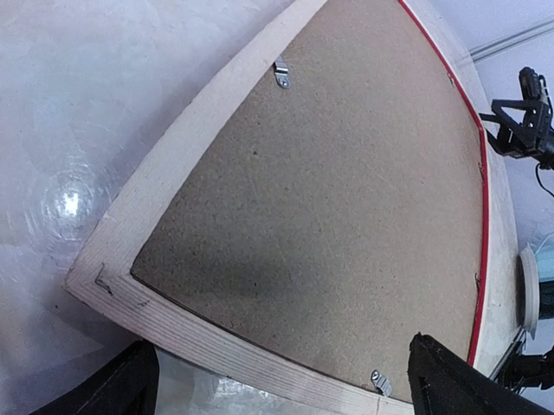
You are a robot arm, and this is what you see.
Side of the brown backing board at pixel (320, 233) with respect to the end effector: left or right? right
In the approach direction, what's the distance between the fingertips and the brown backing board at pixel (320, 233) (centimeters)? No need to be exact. 7 centimeters
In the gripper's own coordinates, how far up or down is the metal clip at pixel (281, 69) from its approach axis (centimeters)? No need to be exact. up by 9 centimeters
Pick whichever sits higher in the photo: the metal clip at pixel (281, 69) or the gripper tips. the metal clip at pixel (281, 69)
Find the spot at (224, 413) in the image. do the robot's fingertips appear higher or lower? higher
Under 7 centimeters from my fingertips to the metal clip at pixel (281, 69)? no
